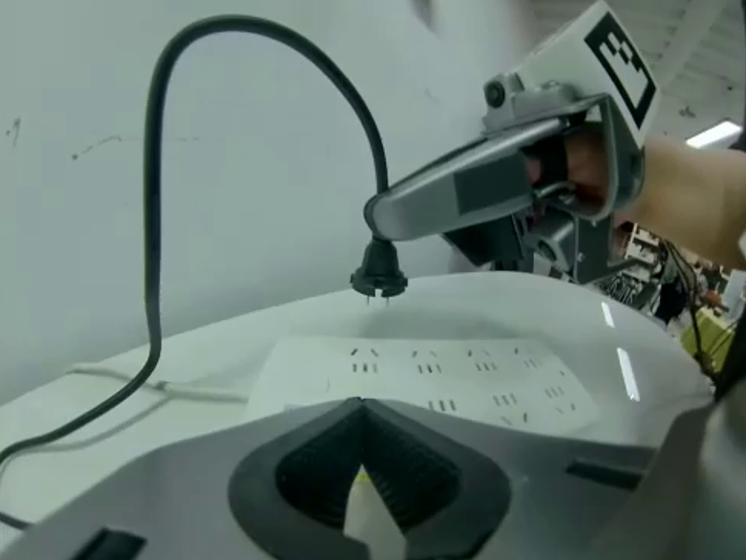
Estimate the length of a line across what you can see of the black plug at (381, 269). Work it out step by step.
Actual size ≈ 3.0 cm
Edge pixels: (362, 260), (406, 282)
Apparent size = √((406 - 362)² + (282 - 260)²) = 49 px
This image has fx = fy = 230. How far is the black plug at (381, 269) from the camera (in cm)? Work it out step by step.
Depth = focal length × actual size / apparent size = 230 × 3.0 / 49 = 14.1 cm
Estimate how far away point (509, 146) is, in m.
0.086
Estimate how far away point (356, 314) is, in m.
0.266
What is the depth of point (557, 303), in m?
0.301
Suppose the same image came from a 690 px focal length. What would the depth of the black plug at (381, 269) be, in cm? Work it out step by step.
Depth = focal length × actual size / apparent size = 690 × 3.0 / 49 = 42.2 cm
